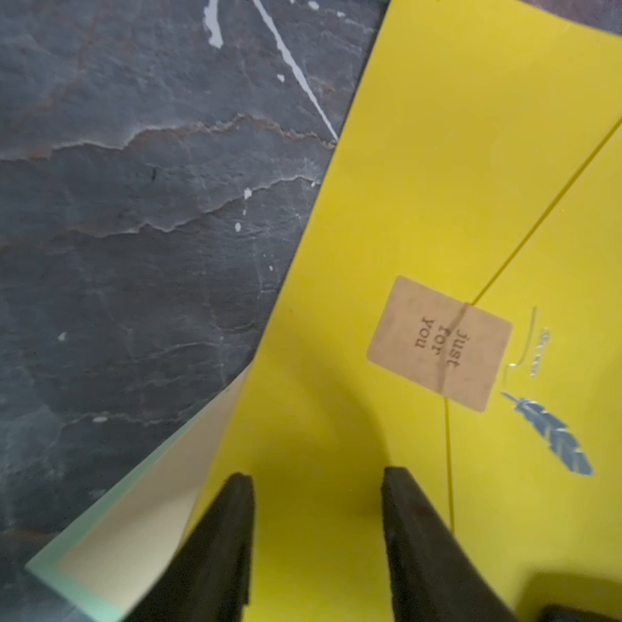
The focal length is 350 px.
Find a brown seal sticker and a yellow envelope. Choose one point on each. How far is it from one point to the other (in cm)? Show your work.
Brown seal sticker: at (440, 342), depth ≈ 11.0 cm
Yellow envelope: at (513, 180), depth ≈ 11.5 cm
Gap in the image plane ≈ 5.6 cm
Depth gap = 11.5 - 11.0 = 0.5 cm
Distance = sqrt(gap in the image plane^2 + depth gap^2) = sqrt(5.6^2 + 0.5^2) = 5.6 cm
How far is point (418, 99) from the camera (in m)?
0.120
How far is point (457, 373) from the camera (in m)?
0.110
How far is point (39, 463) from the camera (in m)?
0.086
